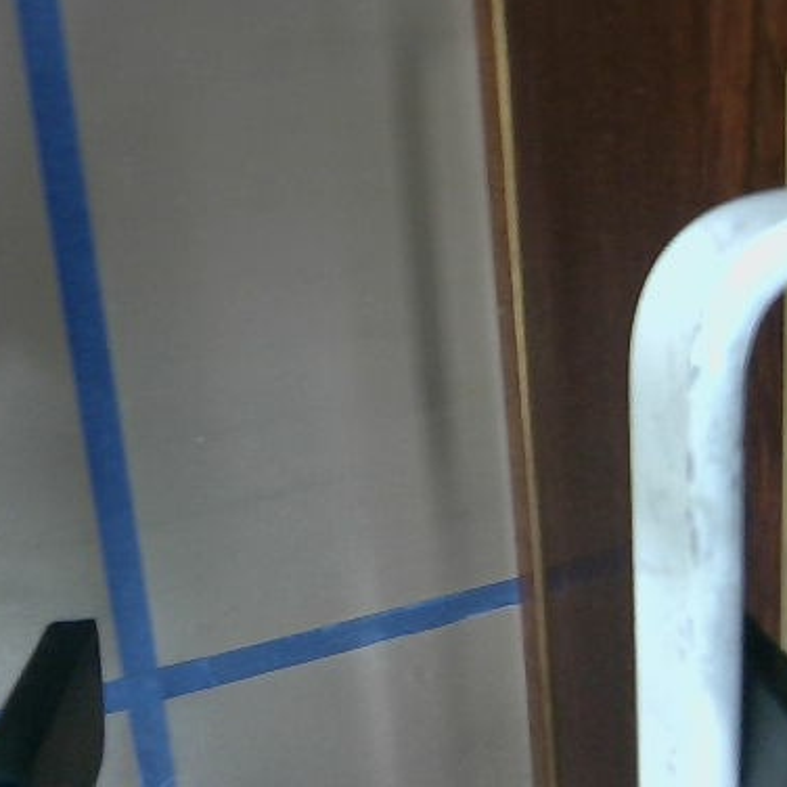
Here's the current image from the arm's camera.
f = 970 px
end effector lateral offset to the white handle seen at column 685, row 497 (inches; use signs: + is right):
+1.4
